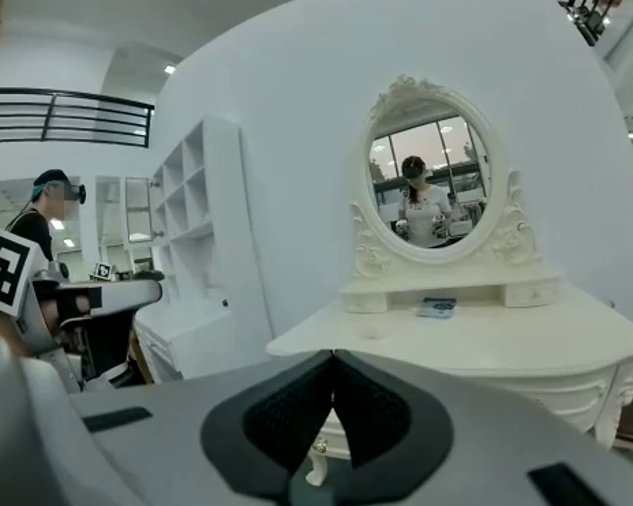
Operator: How far off is the surface at (x=302, y=120) from whoever took this picture?
Robot: 926 mm.
Operator: Between the surface at (x=202, y=179) and the surface at (x=339, y=202), which is at greater depth?
Robot: The surface at (x=202, y=179).
Operator: Determine the distance from the surface at (x=202, y=179) to the surface at (x=186, y=122).
Robot: 1128 mm.
Operator: Compare the depth of the surface at (x=186, y=122) and the surface at (x=246, y=248). Which is farther?
Robot: The surface at (x=186, y=122).
Operator: Along the viewing direction, how far away is the surface at (x=283, y=313)?
Robot: 1194 mm.
Operator: Estimate depth: the surface at (x=268, y=149).
Robot: 1079 mm.
